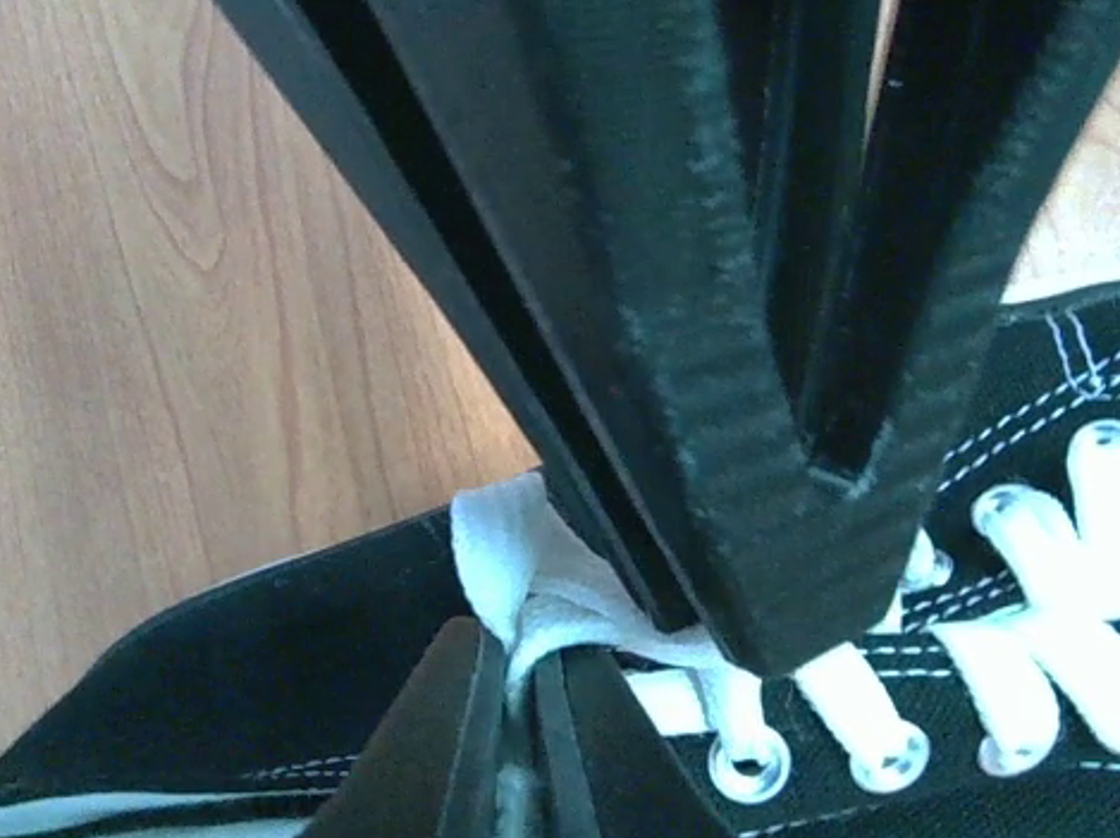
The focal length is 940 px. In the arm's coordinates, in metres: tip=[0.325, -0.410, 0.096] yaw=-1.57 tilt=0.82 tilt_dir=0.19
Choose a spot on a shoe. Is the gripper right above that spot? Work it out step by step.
Shoe: pixel (1061, 707)
Going straight down, the gripper lands at: (521, 680)
Offset right in the image: about 0.060 m
Offset up in the image: about -0.003 m
Image right, in the arm's axes = (cos(yaw), sin(yaw)) = (cos(-1.57), sin(-1.57)) = (0.001, -1.000)
Image up, in the arm's axes = (-sin(yaw), cos(yaw)) = (1.000, 0.001)
Move = offset right * image right + offset up * image up = 0.060 * (0.001, -1.000) + (-0.003) * (1.000, 0.001) = (-0.003, -0.060) m
Target = tip + move = (0.325, -0.410) + (-0.003, -0.060) = (0.322, -0.470) m
Distance to move = sqrt((-0.003)^2 + (-0.060)^2) = 0.060 m
Lined up (within 0.02 m)? 0.060 >= 0.02, so no
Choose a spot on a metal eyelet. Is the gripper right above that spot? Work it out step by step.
Metal eyelet: pixel (748, 786)
Going straight down, the gripper lands at: (521, 680)
Offset right in the image: about 0.022 m
Offset up in the image: about -0.012 m
Image right, in the arm's axes = (cos(yaw), sin(yaw)) = (cos(-1.57), sin(-1.57)) = (0.001, -1.000)
Image up, in the arm's axes = (-sin(yaw), cos(yaw)) = (1.000, 0.001)
Move = offset right * image right + offset up * image up = 0.022 * (0.001, -1.000) + (-0.012) * (1.000, 0.001) = (-0.012, -0.022) m
Target = tip + move = (0.325, -0.410) + (-0.012, -0.022) = (0.313, -0.432) m
Distance to move = sqrt((-0.012)^2 + (-0.022)^2) = 0.025 m
Lined up (within 0.02 m)? 0.025 >= 0.02, so no
